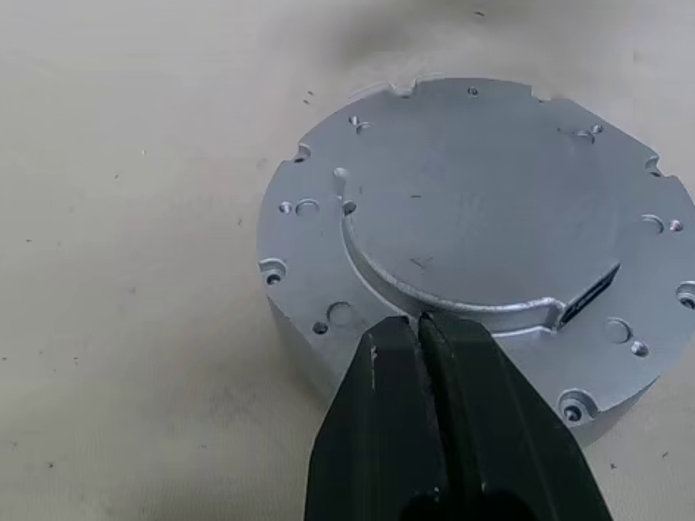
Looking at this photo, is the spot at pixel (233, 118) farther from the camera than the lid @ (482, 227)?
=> Yes.
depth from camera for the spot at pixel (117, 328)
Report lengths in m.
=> Estimated at 0.147 metres.
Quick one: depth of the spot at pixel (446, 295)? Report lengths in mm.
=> It's roughly 106 millimetres from the lens.
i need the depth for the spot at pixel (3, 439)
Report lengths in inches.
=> Around 5.1 inches.
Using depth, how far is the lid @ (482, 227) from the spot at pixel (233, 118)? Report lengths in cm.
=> Looks like 10.6 centimetres.
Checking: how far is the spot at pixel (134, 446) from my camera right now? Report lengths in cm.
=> Its depth is about 13.0 centimetres.
